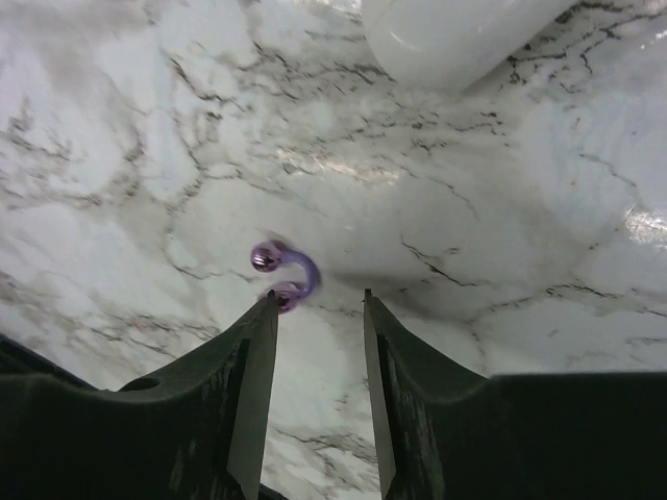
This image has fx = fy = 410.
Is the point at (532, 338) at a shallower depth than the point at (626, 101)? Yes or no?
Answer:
no
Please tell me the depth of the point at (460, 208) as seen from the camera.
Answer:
131 mm
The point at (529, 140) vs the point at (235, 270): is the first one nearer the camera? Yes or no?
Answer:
yes
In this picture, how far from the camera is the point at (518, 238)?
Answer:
127 mm
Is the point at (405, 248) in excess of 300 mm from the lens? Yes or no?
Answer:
no
